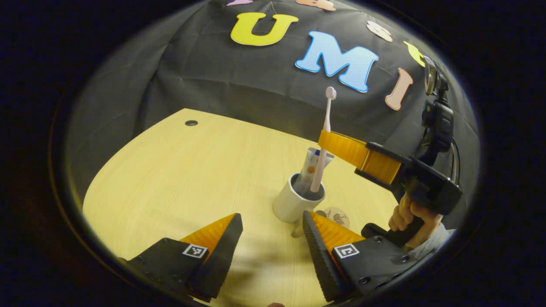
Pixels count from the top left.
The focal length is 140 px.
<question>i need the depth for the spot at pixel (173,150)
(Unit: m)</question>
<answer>It's about 0.363 m away.</answer>
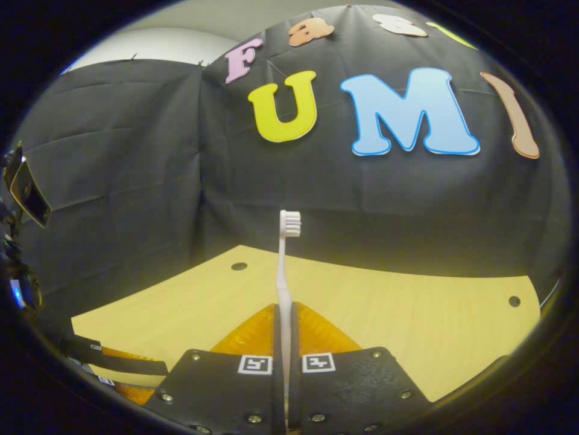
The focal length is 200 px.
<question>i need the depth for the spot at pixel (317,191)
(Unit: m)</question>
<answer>It's about 0.602 m away.</answer>
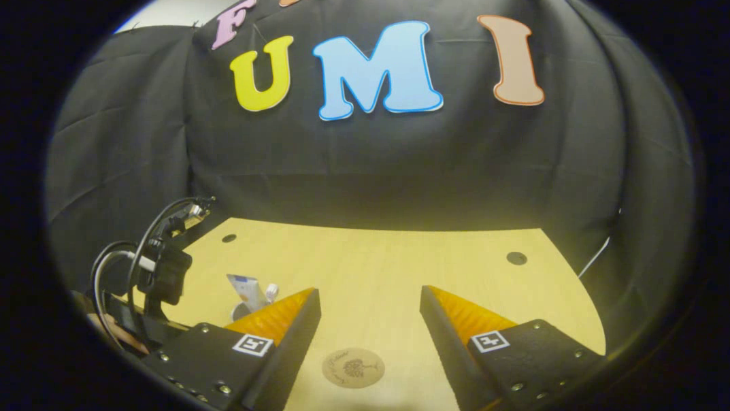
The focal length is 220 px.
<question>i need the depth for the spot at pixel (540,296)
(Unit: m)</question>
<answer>It's about 0.296 m away.</answer>
